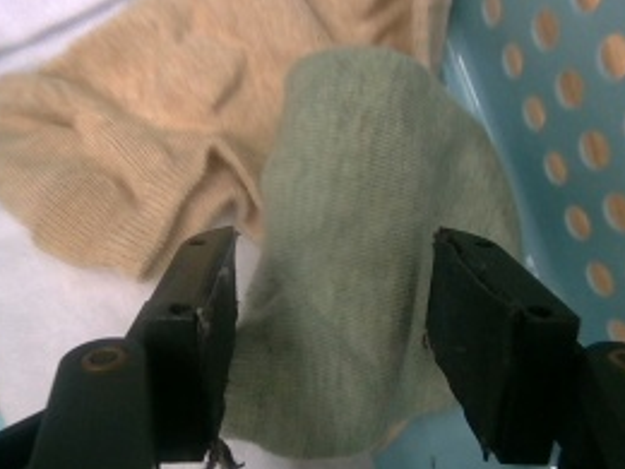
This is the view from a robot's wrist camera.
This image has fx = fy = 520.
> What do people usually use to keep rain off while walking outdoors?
An umbrella
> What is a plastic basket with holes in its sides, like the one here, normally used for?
It is normally used for holding or carrying things such as laundry.
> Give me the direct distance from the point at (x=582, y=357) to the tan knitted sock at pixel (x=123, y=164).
10.8 centimetres
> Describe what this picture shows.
A robot-style gripper is positioned around a soft knitted item, with another knitted item, white fabric and a perforated plastic container nearby.
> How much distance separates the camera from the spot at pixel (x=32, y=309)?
12.4 centimetres
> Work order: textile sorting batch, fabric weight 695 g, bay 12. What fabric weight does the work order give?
The work order gives a fabric weight of 695 g.
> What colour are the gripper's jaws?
Black
